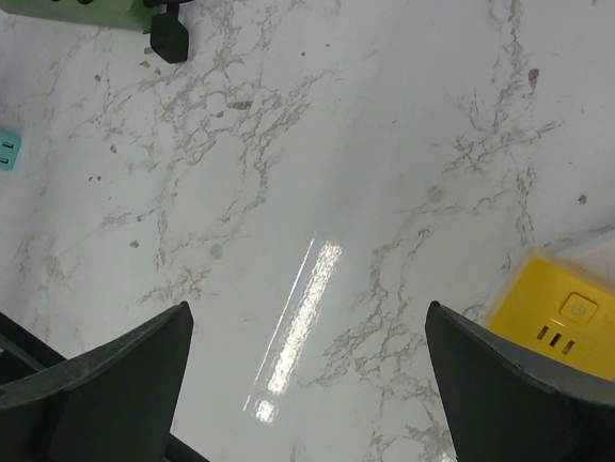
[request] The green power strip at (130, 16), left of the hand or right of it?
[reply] Relative to my fingers, the green power strip at (130, 16) is on my left.
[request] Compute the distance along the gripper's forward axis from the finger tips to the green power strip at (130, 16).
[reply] For the fingertips to be even with the green power strip at (130, 16), the arm must advance 34.7 cm.
